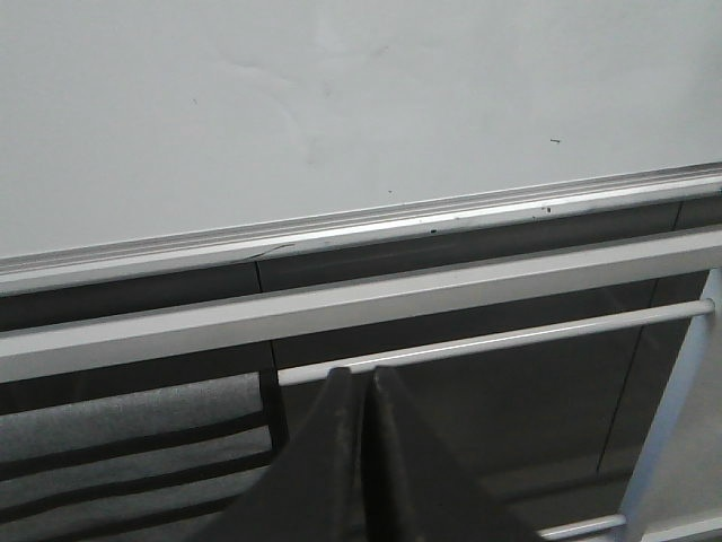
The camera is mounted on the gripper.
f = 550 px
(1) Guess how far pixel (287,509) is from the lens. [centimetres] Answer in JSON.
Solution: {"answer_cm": 6.6}
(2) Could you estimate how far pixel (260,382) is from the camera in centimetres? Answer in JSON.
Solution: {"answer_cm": 33.3}
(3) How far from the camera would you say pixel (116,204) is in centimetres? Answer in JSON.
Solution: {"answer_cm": 25.4}
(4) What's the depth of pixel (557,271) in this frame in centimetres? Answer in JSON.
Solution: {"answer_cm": 32.2}
